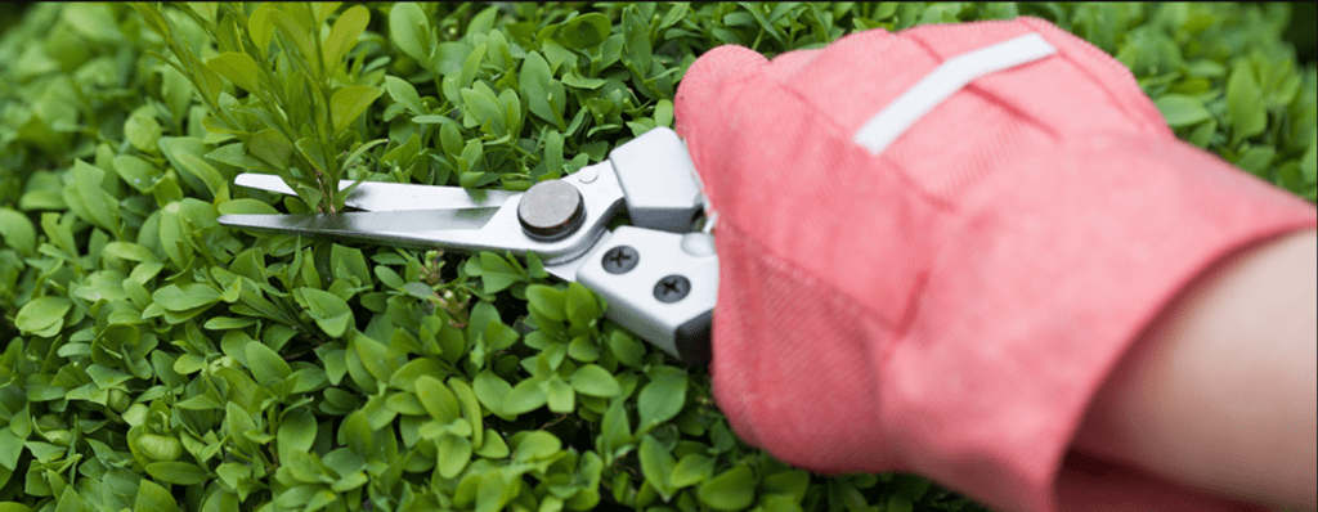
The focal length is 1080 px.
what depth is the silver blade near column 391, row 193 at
About 0.256 m
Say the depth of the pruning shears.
About 0.238 m
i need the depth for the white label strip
About 0.206 m
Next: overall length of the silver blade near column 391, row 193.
About 0.068 m
